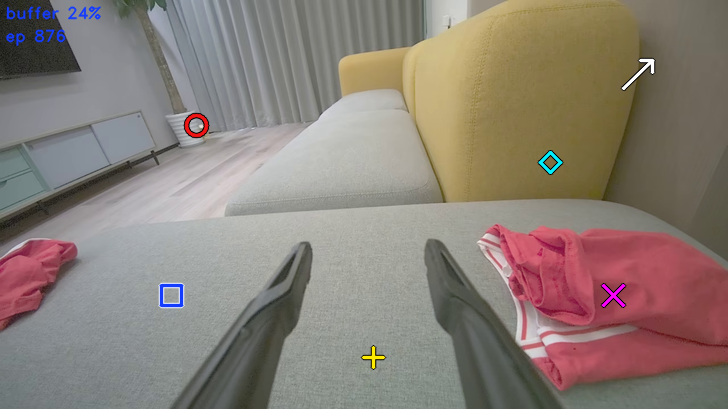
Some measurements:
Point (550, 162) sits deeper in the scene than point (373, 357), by 28.9cm.
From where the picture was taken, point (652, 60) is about 43.9cm away.
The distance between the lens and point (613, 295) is 22.0cm.
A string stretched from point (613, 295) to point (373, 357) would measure 20.5cm.
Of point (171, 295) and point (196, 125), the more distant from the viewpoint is point (196, 125).
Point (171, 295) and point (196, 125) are 358.5cm apart.
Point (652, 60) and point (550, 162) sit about 22.0cm from each other.
